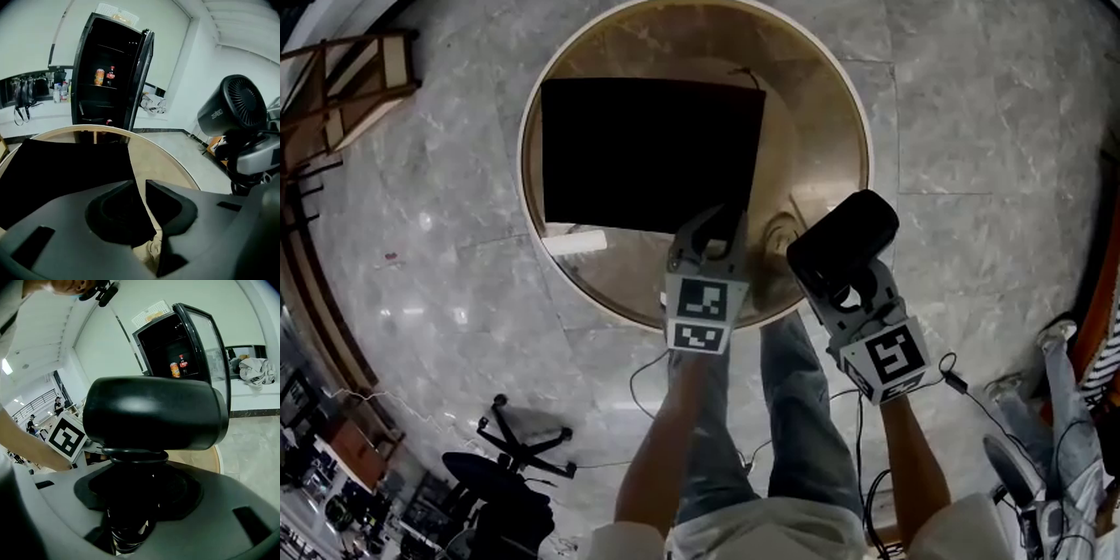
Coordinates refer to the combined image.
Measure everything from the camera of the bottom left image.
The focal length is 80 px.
(1) Tell me how far it is between the black hair dryer near (151, 414) and the black cabinet near (183, 345). Give it in cm.
Solution: ~73.4 cm
(2) In this image, which is closer: point (123, 356) or the black cabinet near (183, 345)?
Solution: the black cabinet near (183, 345)
(3) If you measured from the camera, would point (175, 394) or point (81, 431) be closer?
Solution: point (175, 394)
(4) Say how much deeper point (99, 372) sits than the black hair dryer near (151, 414). Give it in cm.
Solution: ~159.9 cm
(5) How big is the depth gap between point (78, 384) and point (182, 371)? Give it in cm.
Solution: ~153.6 cm
(6) What's the camera's distance to point (180, 354)? Give it in cm.
Solution: ~51.1 cm
(7) I'm wondering how far point (99, 372) is from point (123, 356). Give it in cm.
Solution: ~82.5 cm
